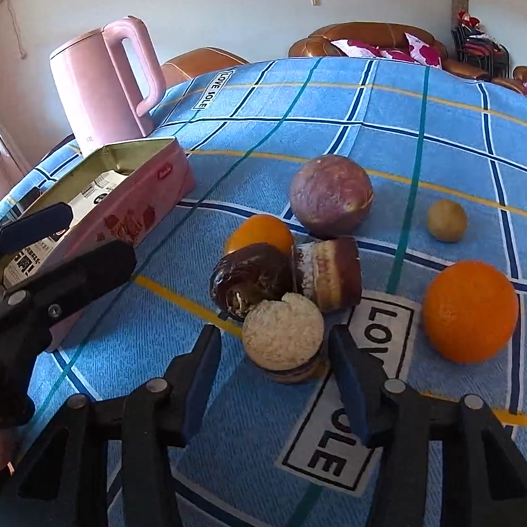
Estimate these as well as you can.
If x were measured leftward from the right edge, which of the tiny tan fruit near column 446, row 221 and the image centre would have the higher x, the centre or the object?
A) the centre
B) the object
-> A
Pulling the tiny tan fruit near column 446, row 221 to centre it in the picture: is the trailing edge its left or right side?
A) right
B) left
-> A
